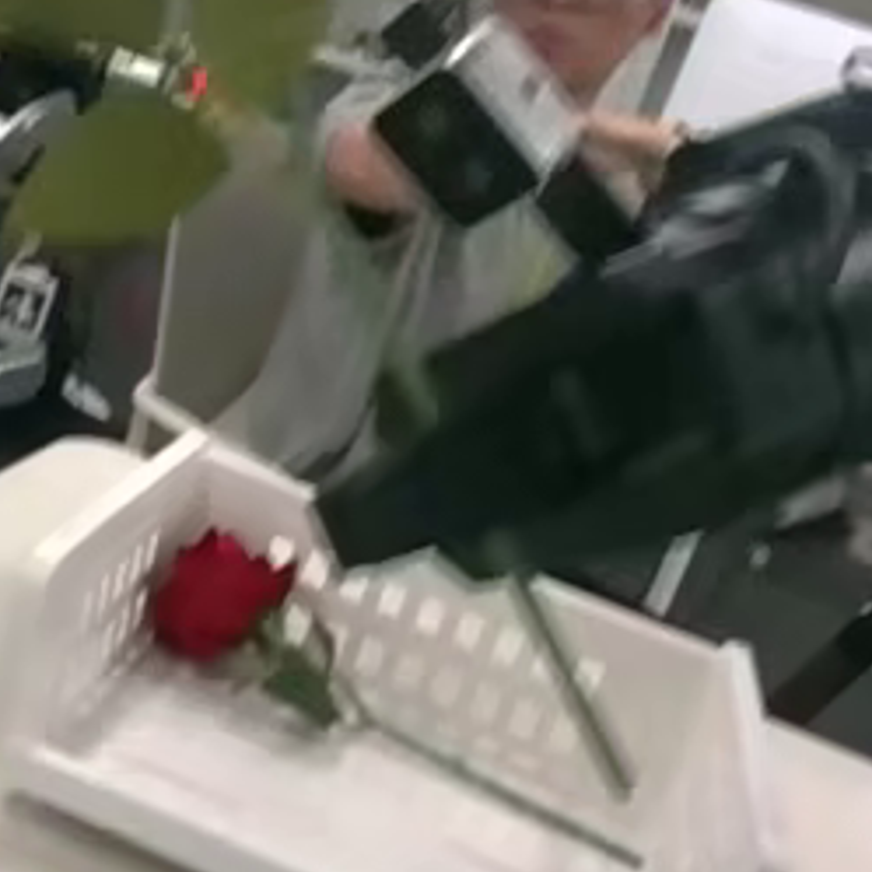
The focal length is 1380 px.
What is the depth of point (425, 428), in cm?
32.9
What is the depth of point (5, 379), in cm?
248.8
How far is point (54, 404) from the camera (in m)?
2.773
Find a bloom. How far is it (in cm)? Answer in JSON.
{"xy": [215, 593], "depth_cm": 77.8}
